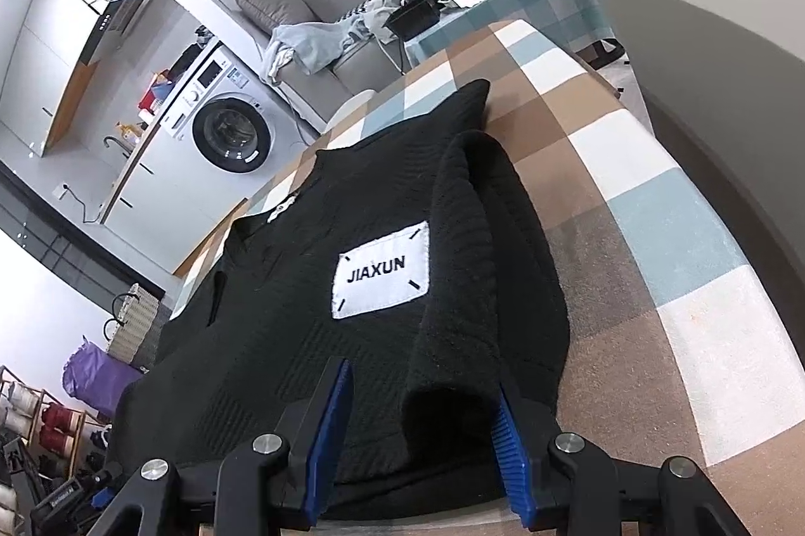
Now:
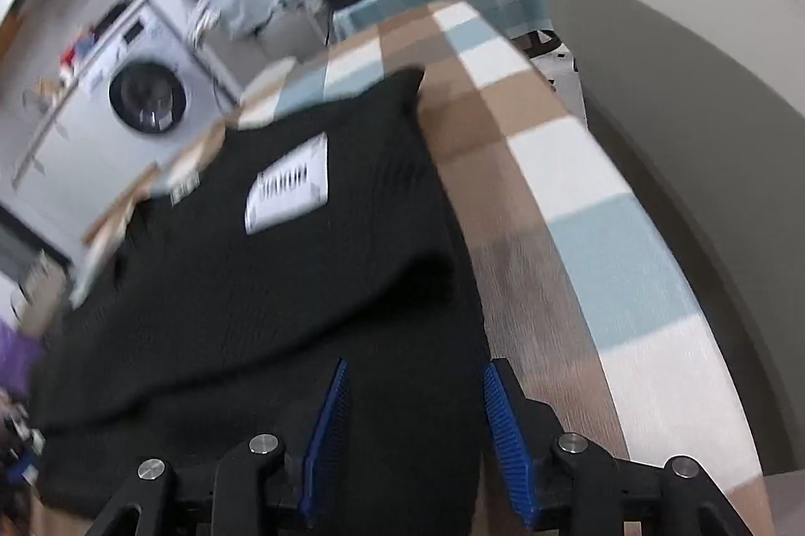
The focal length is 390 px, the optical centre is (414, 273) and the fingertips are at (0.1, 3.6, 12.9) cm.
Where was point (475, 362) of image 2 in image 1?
[549, 324]
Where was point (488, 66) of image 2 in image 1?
[548, 74]
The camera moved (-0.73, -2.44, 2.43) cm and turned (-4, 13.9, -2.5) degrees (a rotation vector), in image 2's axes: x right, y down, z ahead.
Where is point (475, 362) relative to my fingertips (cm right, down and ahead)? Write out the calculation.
Match in image 1: (549, 324)
Lens distortion: small
Corrected for the turn = (549, 324) rotated by (4, -13.9, 2.5) degrees = (447, 298)
Shift in y = 298 − 362 = -64 px
Pixels from centre = 298 − 273 = 25 px
Depth = (focal length × move down − pixels from centre × move ahead) / shift = (390 × (-2.44) − 25 × 2.43) / (-64) = (-951.6 − 60.75) / (-64) = -1012.35 / (-64) = 15.8 cm
Right of the camera ≈ 2.6 cm
Down from the camera ≈ 3.7 cm
Offset = (right, down, depth) − fingertips = (2.6, 3.7, 15.8) − (0.1, 3.6, 12.9) = (2.5, 0.1, 2.9) cm
Between the fingers? no
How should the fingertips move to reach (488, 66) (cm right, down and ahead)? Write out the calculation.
Match in image 1: (548, 74)
Lens distortion: too large to triangulate
Estimated depth ≈ 27.9 cm
Right of the camera ≈ 6.0 cm
Down from the camera ≈ -16.7 cm
Offset = (right, down, depth) − fingertips = (6.0, -16.7, 27.9) − (0.1, 3.6, 12.9) = (5.9, -20.3, 15.0) cm
Between the fingers? no
